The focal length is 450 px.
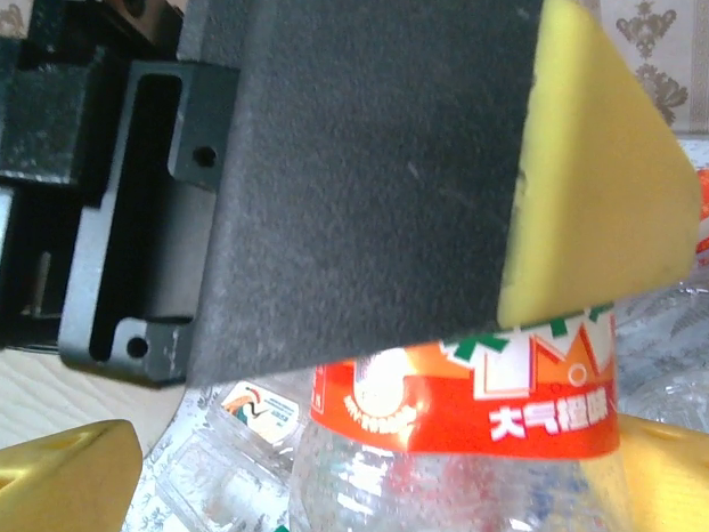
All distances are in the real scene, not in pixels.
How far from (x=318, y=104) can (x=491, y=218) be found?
0.022 metres

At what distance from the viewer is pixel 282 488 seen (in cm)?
34.2

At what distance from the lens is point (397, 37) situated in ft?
0.156

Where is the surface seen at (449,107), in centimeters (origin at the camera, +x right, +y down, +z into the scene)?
(1.0, -1.6, 4.6)

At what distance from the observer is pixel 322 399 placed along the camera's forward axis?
0.237 feet

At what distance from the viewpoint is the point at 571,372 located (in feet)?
0.197

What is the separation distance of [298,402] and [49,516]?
0.259 meters

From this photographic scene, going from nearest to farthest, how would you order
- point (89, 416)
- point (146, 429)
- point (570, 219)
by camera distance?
1. point (570, 219)
2. point (89, 416)
3. point (146, 429)

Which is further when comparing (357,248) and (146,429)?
(146,429)

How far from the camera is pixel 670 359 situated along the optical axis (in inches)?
11.21

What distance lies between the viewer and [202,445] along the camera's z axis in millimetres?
410

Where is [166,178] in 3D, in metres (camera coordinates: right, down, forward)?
(-0.028, -0.013, 0.066)

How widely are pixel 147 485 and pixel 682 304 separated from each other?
1.520 feet

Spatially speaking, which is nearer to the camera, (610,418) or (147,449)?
(610,418)

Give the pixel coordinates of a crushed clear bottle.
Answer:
(227,451)

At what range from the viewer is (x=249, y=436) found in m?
0.324

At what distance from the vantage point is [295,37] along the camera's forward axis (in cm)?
4.9

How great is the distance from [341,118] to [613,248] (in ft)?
0.119
